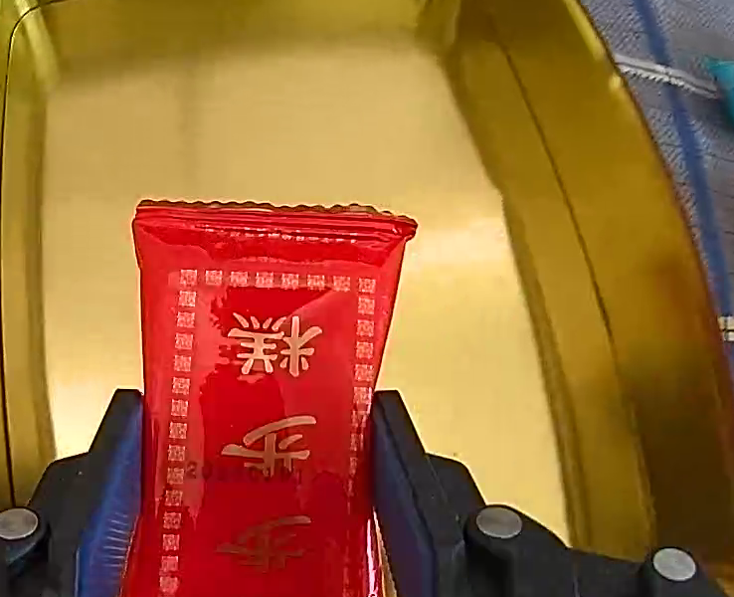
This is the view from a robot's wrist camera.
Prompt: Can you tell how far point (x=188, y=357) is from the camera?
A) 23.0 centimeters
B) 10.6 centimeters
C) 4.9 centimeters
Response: B)

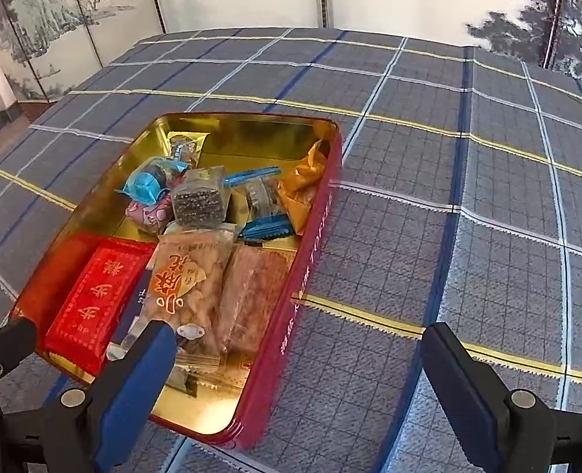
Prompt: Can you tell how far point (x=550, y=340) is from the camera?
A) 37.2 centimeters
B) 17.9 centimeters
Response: B)

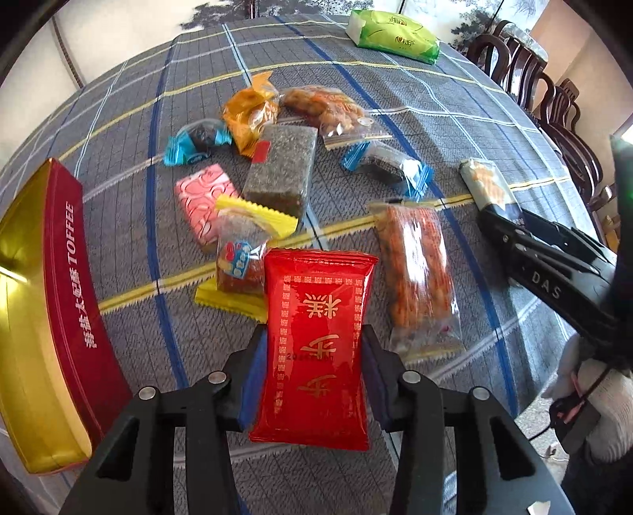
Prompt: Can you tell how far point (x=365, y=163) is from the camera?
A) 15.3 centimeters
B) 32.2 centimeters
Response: A)

